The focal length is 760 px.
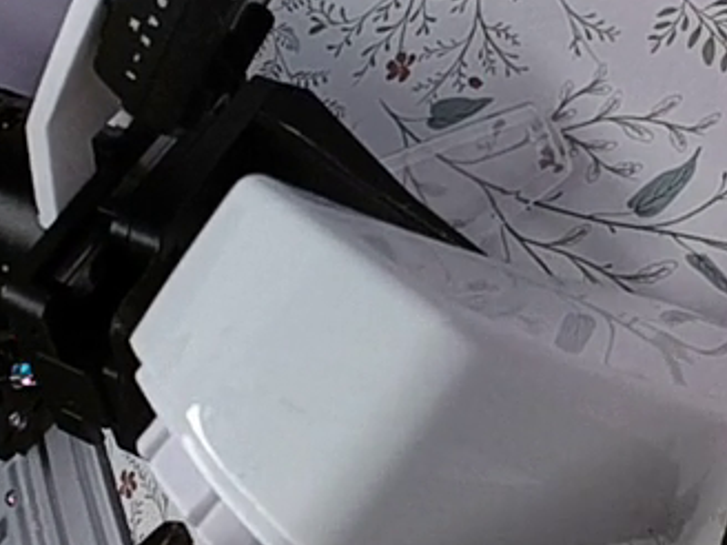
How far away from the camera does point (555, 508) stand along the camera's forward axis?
0.235 ft

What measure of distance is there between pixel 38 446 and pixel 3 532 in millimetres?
60

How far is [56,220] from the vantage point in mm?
166

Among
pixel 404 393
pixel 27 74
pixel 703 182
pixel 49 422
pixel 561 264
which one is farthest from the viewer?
pixel 27 74

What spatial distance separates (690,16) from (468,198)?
124mm

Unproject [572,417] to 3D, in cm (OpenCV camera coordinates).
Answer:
(1.9, 1.4, 6.8)

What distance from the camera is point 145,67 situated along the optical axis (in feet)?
0.451

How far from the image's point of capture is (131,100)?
145 millimetres

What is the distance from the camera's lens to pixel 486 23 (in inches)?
13.78

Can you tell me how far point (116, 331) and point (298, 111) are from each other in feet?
0.265

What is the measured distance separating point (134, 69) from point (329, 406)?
10.0 centimetres

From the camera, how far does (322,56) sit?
0.410 meters

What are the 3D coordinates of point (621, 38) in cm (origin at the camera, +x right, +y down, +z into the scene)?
(11.1, -10.0, 30.1)

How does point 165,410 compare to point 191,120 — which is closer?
point 165,410

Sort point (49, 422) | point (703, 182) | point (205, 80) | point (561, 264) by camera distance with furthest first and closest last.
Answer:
point (49, 422), point (561, 264), point (703, 182), point (205, 80)

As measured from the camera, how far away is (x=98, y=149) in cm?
17.5

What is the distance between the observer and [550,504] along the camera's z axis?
0.233ft

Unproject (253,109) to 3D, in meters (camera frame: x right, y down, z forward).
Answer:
(-0.030, -0.043, 0.197)

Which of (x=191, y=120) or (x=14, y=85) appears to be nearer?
(x=191, y=120)

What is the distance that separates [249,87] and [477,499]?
16.0 cm

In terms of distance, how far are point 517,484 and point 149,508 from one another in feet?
1.050

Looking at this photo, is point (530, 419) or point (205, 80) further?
point (205, 80)

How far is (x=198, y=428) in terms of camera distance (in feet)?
0.232
